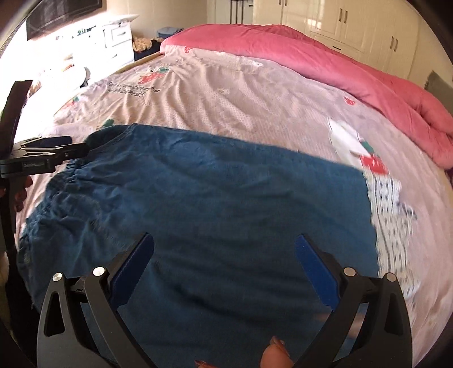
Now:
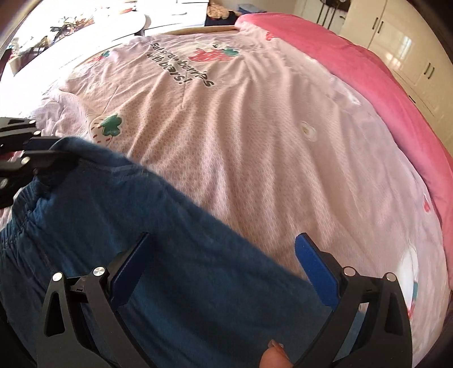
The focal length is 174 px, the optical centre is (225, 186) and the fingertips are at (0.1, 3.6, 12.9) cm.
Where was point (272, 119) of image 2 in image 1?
[199, 93]
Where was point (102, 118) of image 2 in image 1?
[100, 124]
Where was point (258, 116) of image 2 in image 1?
[190, 94]
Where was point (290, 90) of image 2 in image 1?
[207, 76]
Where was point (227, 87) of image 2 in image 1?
[168, 88]
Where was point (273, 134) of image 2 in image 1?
[201, 98]
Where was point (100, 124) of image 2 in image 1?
[101, 125]
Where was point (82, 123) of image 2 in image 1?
[86, 132]
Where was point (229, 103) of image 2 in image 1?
[171, 94]
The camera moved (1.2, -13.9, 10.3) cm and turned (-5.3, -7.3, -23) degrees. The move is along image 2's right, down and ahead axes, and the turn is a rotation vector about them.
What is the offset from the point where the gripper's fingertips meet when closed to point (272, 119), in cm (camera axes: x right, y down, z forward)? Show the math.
Same point in image 1: (199, 93)
Lens distortion: too large to triangulate
Estimated depth ≈ 19.9 cm
Right of the camera ≈ 5.9 cm
Down from the camera ≈ -8.3 cm
From the fingertips = (right, down, depth) - fingertips = (5.9, -8.3, 19.9) - (0.1, 3.6, 12.9) = (5.8, -11.9, 7.0) cm
Between the fingers? no
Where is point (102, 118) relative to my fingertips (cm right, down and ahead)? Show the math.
Same point in image 1: (100, 124)
Lens distortion: too large to triangulate
Estimated depth ≈ 16.3 cm
Right of the camera ≈ -15.2 cm
Down from the camera ≈ -8.4 cm
From the fingertips = (right, down, depth) - fingertips = (-15.2, -8.4, 16.3) - (0.1, 3.6, 12.9) = (-15.3, -12.0, 3.4) cm
Between the fingers? no
